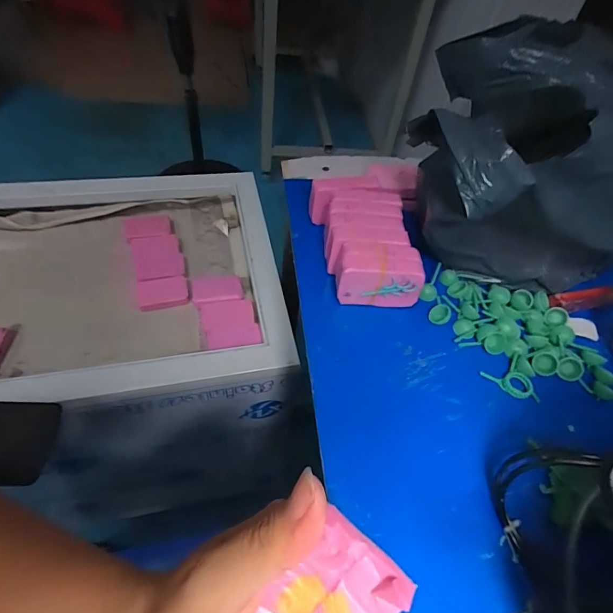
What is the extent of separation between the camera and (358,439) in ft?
0.97

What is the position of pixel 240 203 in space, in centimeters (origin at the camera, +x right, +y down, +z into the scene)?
(-11.1, -17.4, 68.6)

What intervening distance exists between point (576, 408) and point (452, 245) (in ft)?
0.54

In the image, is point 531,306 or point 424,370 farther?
point 531,306

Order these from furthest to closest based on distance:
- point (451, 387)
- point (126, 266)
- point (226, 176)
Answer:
1. point (226, 176)
2. point (126, 266)
3. point (451, 387)

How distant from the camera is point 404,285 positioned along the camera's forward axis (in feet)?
1.12

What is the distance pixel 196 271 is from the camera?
0.64m

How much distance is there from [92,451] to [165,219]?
14.62 inches

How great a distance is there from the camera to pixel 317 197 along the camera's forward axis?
404 millimetres

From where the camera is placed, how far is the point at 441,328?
0.36 meters

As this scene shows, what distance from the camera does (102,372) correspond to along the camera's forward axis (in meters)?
0.46

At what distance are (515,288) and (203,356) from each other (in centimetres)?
34.9

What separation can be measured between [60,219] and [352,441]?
2.030ft

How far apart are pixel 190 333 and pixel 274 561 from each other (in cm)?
44.5

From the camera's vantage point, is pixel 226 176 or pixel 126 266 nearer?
pixel 126 266

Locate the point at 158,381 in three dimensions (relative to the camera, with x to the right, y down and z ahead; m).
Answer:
(-0.167, 0.086, 0.462)

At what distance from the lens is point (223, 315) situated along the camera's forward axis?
568 mm

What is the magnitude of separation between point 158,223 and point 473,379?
0.55 meters

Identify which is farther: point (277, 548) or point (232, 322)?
point (232, 322)

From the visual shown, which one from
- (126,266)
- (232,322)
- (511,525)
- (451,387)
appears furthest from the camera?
(126,266)

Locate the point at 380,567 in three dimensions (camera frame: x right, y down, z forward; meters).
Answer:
(0.027, 0.094, 0.145)

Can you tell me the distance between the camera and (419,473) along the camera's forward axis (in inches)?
11.17

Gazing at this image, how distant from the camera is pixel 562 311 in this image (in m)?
0.37
